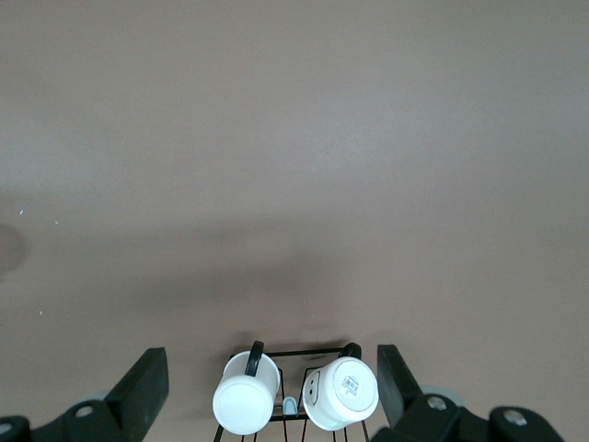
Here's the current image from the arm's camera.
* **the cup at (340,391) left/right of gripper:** Right
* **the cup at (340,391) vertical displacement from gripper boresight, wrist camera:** Down 0.22 m
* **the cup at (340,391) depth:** 0.50 m
